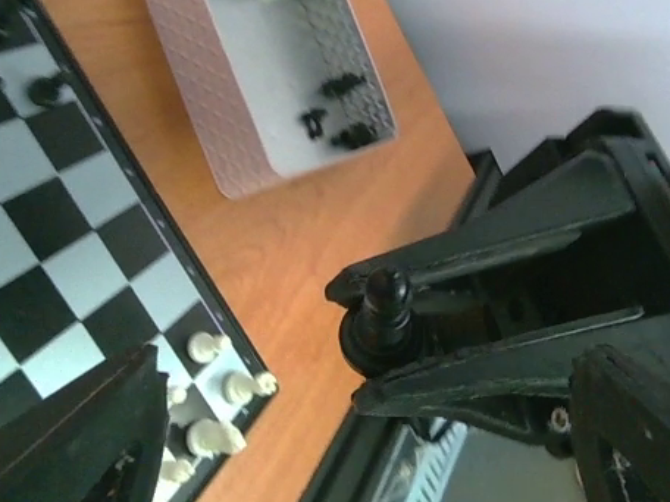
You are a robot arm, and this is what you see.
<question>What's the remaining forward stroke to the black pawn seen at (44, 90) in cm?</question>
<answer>Approx. 19.9 centimetres.</answer>
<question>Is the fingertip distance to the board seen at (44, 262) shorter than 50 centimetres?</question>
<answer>Yes.</answer>
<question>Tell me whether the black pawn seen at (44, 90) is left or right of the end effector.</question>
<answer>Left.</answer>
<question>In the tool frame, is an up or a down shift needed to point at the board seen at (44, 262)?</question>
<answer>Down.</answer>
